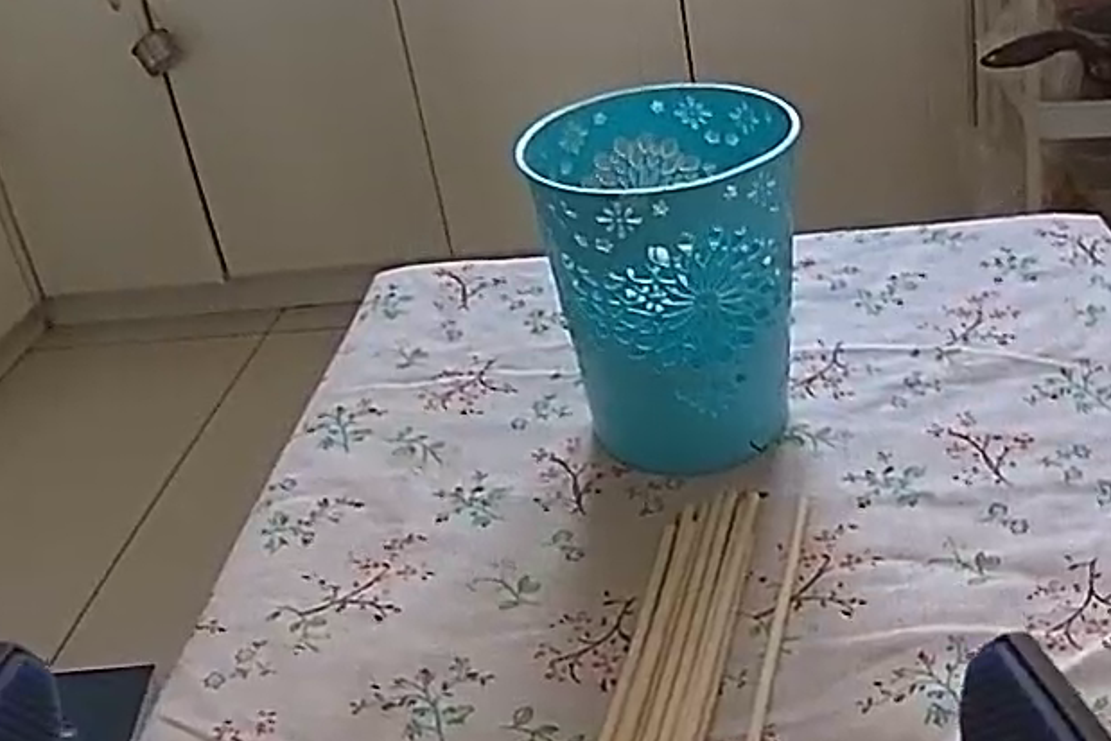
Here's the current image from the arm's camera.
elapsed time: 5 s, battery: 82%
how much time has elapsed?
5 seconds have elapsed.

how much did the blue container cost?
can't tell from the photo

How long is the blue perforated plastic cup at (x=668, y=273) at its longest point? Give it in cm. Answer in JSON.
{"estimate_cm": 20}

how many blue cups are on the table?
just one

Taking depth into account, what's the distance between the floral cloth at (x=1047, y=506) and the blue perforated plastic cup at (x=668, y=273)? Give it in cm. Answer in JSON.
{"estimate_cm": 21}

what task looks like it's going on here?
maybe putting the sticks in the container

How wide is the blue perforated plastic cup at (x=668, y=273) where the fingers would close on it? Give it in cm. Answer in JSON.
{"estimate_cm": 11}

